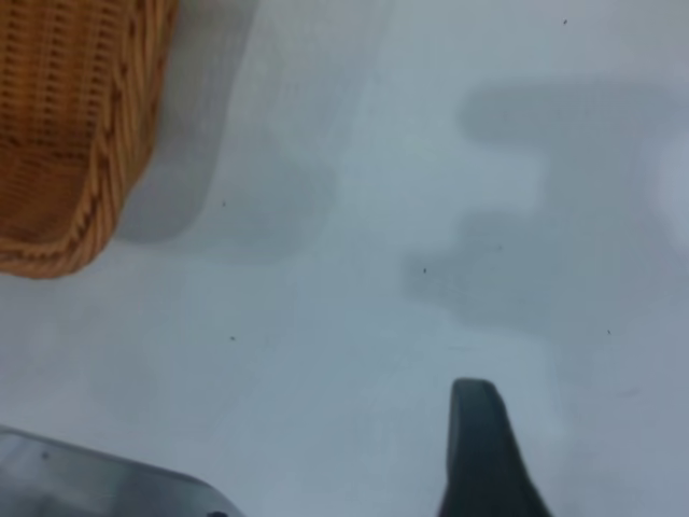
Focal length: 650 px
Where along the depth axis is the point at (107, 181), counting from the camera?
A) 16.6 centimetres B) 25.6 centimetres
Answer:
B
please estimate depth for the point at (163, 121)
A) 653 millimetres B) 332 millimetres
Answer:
B
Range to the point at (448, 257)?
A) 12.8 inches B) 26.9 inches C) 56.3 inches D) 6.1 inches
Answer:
A
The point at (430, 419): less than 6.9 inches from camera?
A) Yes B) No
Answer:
B
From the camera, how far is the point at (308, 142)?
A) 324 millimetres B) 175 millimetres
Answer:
A
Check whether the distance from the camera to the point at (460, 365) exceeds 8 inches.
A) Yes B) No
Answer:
A
